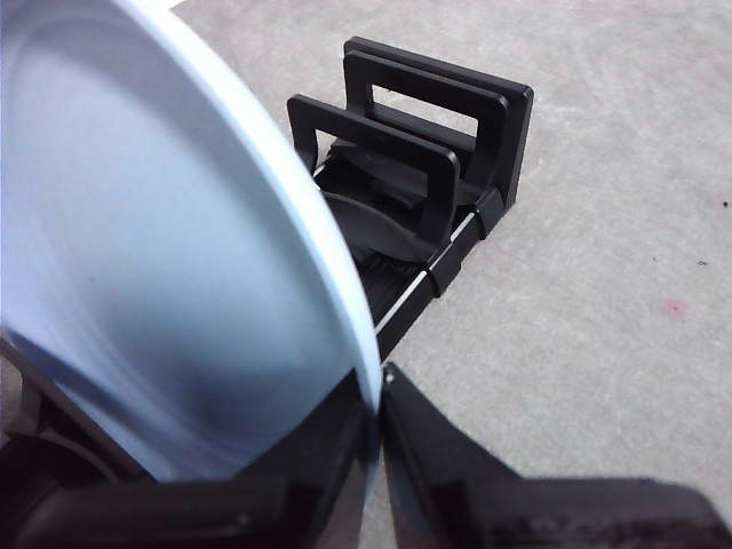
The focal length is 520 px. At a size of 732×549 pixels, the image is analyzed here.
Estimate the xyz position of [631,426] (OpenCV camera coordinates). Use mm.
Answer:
(116, 68, 236)

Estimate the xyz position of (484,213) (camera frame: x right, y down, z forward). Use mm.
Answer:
(64, -36, 304)

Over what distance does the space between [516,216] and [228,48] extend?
13.11 inches

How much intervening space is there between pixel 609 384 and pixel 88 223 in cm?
22.8

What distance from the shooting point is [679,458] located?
22.6 centimetres

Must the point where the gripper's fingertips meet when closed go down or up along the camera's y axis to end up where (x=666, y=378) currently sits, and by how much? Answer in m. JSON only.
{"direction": "down", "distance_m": 0.022}

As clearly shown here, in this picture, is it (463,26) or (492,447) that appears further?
(463,26)

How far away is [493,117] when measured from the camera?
0.278 metres

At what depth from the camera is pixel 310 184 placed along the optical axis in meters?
0.096

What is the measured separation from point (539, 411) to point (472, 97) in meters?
0.164

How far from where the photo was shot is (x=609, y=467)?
226 millimetres

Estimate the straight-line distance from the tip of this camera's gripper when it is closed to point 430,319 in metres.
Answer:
0.154

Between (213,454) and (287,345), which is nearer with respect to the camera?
(287,345)

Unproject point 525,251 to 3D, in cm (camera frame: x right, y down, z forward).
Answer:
(8.9, -1.4, 30.6)

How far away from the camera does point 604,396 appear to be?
246 mm

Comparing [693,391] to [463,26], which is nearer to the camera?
[693,391]

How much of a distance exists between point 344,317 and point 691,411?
212 mm

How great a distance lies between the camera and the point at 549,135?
37.0cm

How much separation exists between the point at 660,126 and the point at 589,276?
0.151 m

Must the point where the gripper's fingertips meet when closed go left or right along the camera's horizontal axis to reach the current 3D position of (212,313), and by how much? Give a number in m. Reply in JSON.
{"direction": "left", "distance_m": 0.045}

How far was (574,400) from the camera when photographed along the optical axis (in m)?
0.246

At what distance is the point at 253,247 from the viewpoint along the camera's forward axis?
12.6 centimetres

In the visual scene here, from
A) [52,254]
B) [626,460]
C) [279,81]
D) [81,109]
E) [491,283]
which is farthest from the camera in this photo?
[279,81]

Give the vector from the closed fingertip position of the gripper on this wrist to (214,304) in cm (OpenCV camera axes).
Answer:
(-4.3, -1.9, 0.8)

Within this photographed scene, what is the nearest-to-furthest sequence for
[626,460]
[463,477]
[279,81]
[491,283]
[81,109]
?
[463,477] < [81,109] < [626,460] < [491,283] < [279,81]

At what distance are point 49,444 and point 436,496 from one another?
0.211 m

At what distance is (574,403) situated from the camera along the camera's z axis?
9.66 inches
